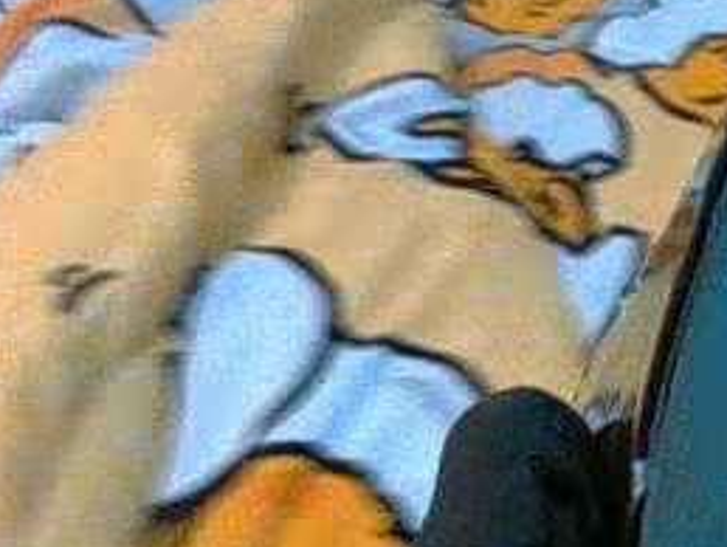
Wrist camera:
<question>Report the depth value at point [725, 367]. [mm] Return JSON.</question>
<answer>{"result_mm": 57}</answer>
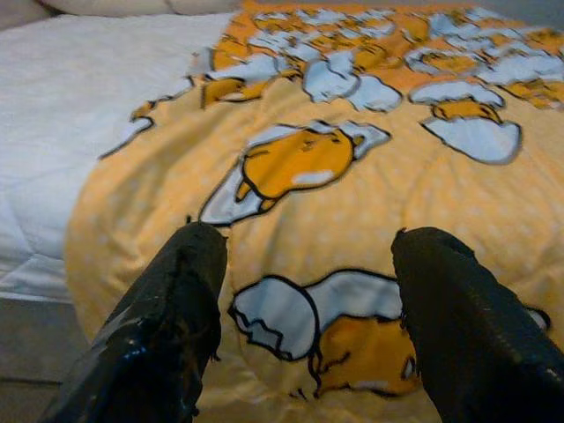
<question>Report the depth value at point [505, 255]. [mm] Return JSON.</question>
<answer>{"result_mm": 316}</answer>
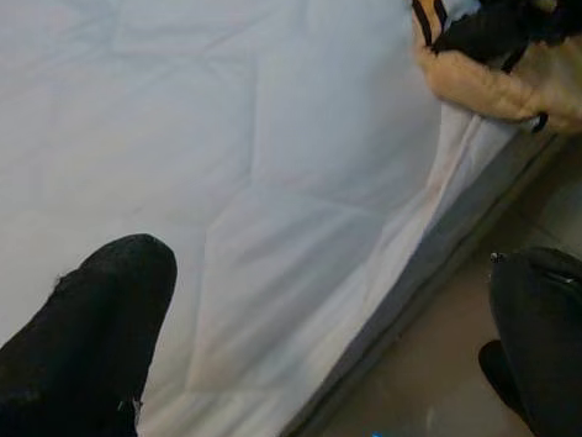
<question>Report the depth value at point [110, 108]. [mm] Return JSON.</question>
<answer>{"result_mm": 289}</answer>
